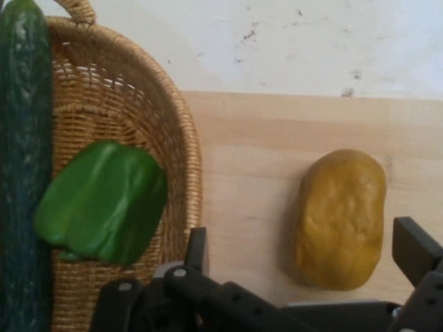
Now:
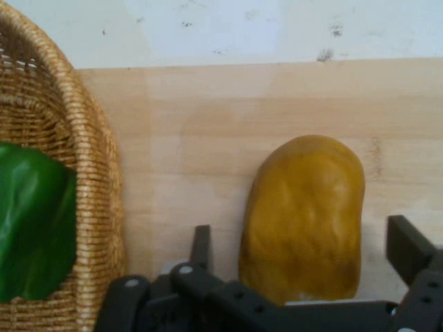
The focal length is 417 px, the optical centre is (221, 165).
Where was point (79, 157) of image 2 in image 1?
[190, 153]
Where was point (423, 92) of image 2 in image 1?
[421, 124]
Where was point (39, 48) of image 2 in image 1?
[157, 73]
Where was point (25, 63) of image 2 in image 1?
[112, 81]
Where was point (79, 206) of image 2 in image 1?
[190, 187]
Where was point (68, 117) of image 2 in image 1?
[180, 124]
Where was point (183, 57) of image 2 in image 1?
[236, 85]
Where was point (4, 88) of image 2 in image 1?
[89, 100]
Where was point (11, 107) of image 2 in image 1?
[95, 115]
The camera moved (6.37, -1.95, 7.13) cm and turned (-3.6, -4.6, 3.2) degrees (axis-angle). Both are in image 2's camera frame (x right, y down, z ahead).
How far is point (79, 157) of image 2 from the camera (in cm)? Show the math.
Same point in image 1: (190, 153)
Lens distortion: small
Without the rotation = (190, 153) rotated by (3.6, 4.6, -3.2) degrees = (222, 128)
Parallax in x = 222 - 79 = 143 px
Pixels from centre = 222 - 221 = 1 px
Depth = (focal length · move right - pixels from centre · move ahead) / parallax = (417 · 6.37 - 1 · 7.13) / 143 = (2656.29 - 7.13) / 143 = 2649.16 / 143 = 18.5 cm
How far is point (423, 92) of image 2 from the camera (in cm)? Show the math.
Same point in image 1: (421, 124)
Lens distortion: small
Without the rotation = (421, 124) rotated by (3.6, 4.6, -3.2) degrees = (462, 82)
Parallax in x = 462 - 423 = 39 px
Pixels from centre = 462 - 221 = 241 px
Depth = (focal length · move right - pixels from centre · move ahead) / parallax = (417 · 6.37 - 241 · 7.13) / 39 = (2656.29 - 1718.33) / 39 = 937.96 / 39 = 24.1 cm
